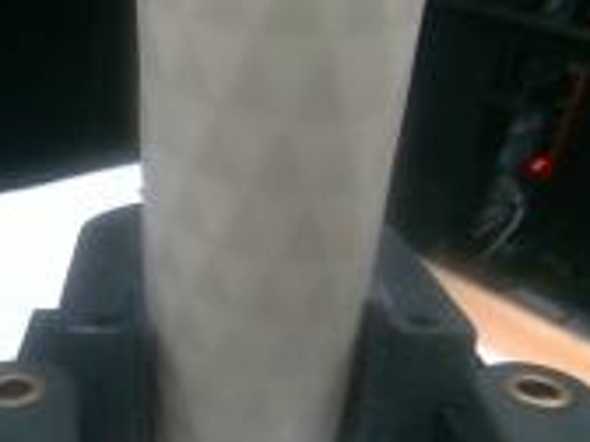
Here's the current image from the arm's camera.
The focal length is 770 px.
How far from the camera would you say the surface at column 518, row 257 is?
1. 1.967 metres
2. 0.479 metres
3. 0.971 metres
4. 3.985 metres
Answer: 1
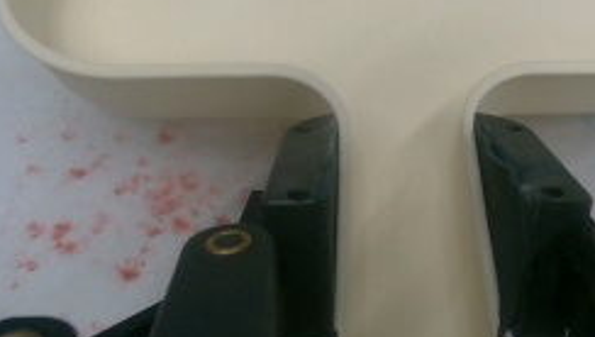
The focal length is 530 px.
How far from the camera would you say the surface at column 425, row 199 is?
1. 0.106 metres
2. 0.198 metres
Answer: 1
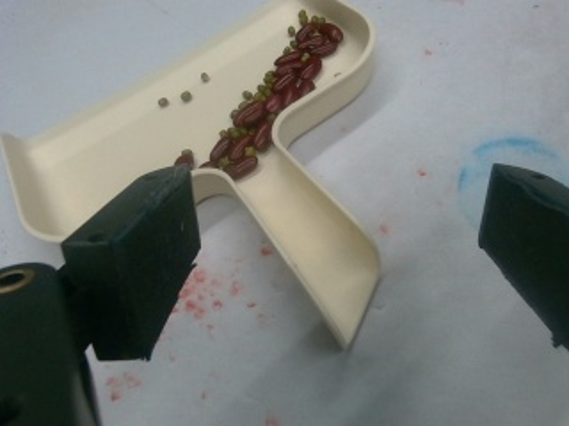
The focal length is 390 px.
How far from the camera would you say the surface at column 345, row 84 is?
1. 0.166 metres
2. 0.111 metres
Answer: 1
